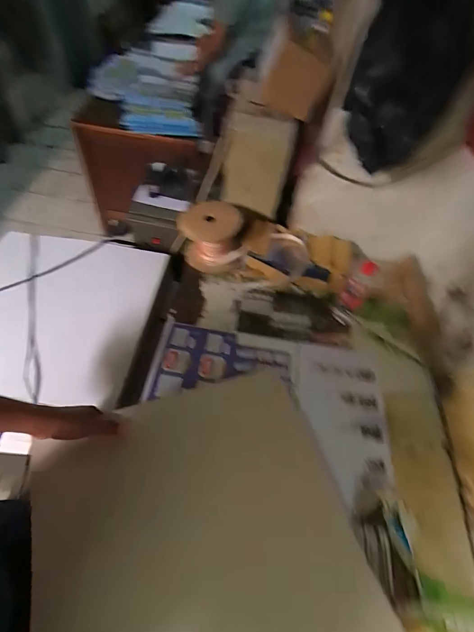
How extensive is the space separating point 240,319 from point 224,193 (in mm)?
409

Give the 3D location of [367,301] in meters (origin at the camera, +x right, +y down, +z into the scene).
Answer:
(0.322, -0.035, 0.811)

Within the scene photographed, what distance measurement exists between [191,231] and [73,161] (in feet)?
6.553

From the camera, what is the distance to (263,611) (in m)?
0.458

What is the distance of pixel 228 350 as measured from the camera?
0.725m

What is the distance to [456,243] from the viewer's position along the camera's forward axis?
2.651 feet

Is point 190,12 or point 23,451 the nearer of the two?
point 23,451

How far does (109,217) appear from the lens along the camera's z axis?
2045 mm

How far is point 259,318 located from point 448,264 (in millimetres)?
516

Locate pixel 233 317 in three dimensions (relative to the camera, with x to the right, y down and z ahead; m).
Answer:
(-0.008, 0.003, 0.808)

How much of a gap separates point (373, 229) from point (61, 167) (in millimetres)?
2270

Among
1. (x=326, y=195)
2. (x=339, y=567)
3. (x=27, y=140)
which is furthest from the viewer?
(x=27, y=140)

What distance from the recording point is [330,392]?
688 millimetres

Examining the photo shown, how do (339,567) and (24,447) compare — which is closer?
(339,567)

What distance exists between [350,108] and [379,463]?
2.086ft

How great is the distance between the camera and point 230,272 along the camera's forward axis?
864mm

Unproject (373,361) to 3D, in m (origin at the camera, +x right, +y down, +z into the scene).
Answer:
(0.304, 0.101, 0.734)

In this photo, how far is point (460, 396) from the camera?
0.634m

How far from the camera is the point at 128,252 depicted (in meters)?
0.877

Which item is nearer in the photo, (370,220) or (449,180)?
(449,180)

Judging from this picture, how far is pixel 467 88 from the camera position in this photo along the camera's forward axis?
0.523 meters

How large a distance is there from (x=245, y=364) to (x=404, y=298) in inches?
16.09

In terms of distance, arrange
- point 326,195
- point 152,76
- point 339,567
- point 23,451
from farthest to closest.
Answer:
point 152,76 → point 23,451 → point 326,195 → point 339,567
